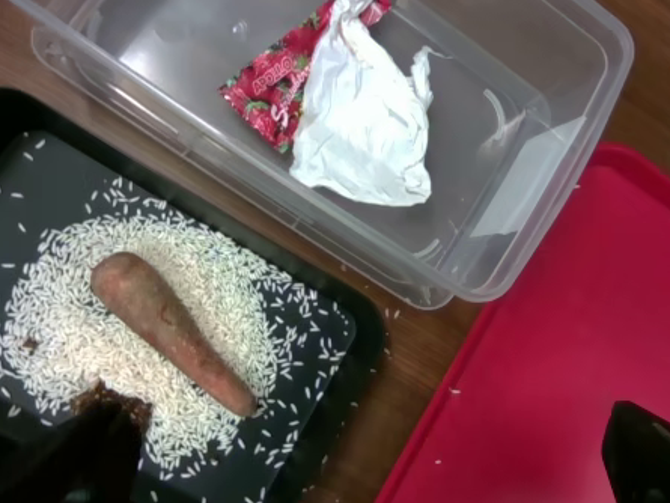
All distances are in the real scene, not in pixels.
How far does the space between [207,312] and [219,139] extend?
0.386 ft

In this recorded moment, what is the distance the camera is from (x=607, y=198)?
360mm

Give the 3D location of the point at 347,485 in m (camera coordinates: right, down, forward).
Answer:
(0.008, 0.153, 0.317)

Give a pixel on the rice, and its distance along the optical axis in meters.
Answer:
(39, 329), 0.305 meters

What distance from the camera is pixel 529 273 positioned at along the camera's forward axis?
346 mm

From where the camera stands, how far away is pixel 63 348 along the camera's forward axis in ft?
1.001

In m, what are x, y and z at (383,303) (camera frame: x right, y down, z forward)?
(0.033, 0.036, 0.333)

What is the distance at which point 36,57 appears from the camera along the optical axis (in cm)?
32.3

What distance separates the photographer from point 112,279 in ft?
0.924

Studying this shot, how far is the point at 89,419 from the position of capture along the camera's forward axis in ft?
0.278

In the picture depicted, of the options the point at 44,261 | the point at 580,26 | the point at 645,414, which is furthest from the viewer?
the point at 44,261

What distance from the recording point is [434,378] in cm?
33.2

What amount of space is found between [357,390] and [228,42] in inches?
9.83

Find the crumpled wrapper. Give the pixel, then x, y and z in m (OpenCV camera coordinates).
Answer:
(348, 110), at (0.009, -0.088, 0.305)

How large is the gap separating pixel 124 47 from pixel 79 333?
0.609ft

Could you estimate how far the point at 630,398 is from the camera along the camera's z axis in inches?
13.60

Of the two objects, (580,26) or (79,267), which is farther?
(79,267)

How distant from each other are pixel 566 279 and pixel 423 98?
169 millimetres

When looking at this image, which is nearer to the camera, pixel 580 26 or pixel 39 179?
pixel 580 26
